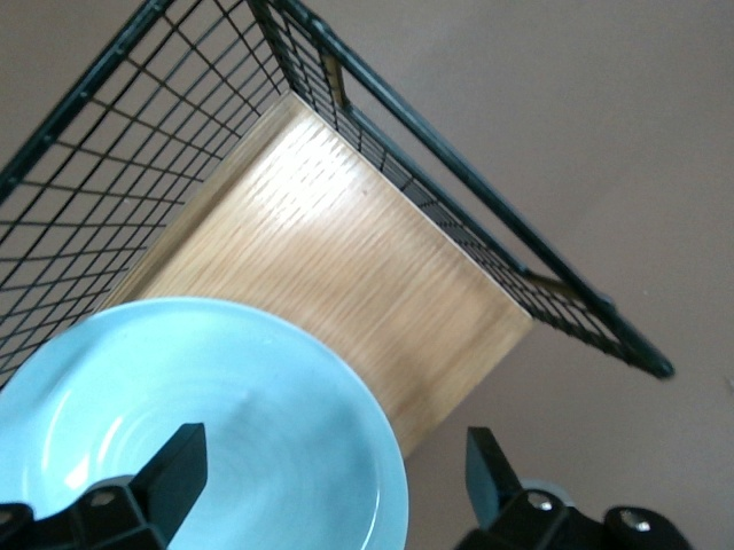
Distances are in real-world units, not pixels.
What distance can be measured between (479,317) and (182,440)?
0.425 ft

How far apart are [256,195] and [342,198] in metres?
0.038

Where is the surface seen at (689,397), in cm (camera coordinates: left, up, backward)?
(-27.2, -10.2, -37.4)

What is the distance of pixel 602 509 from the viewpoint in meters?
0.382

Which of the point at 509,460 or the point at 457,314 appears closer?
the point at 457,314

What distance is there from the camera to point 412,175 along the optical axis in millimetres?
162

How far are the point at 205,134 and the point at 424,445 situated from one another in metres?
0.309

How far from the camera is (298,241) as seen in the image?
0.652 ft

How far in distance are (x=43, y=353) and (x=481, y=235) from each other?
0.181 m

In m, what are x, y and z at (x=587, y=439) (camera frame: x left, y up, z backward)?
(-0.186, -0.139, -0.376)

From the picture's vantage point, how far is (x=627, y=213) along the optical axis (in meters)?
0.357

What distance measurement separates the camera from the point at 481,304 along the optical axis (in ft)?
0.657

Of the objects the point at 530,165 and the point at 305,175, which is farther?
the point at 530,165

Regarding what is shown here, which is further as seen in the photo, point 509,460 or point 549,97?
point 509,460

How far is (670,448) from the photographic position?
0.378 meters

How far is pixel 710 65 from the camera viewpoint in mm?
345

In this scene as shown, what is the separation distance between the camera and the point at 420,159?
35.1cm

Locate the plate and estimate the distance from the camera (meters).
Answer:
(219, 425), 0.198 meters
